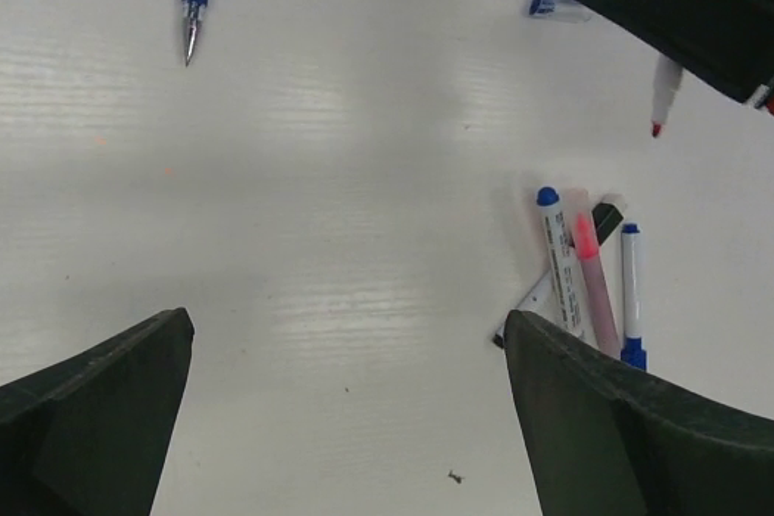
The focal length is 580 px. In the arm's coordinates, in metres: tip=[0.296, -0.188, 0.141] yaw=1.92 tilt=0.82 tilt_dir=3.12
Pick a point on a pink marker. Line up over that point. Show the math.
Pink marker: at (583, 229)
Going straight down, the gripper lands at: (257, 258)
Gap right in the picture ~ 0.173 m
Gap up in the picture ~ 0.009 m
Picture right, in the arm's axes = (cos(yaw), sin(yaw)) = (cos(1.92), sin(1.92)) = (-0.342, 0.940)
Picture up, in the arm's axes = (-sin(yaw), cos(yaw)) = (-0.940, -0.342)
Move = gap right * picture right + gap up * picture up = 0.173 * (-0.342, 0.940) + 0.009 * (-0.940, -0.342) = (-0.068, 0.160) m
Target = tip + move = (0.296, -0.188) + (-0.068, 0.160) = (0.228, -0.028) m
Distance to move = sqrt((-0.068)**2 + 0.160**2) = 0.174 m
Lined up to begin with (within 0.02 m)? 0.174 >= 0.02, so no
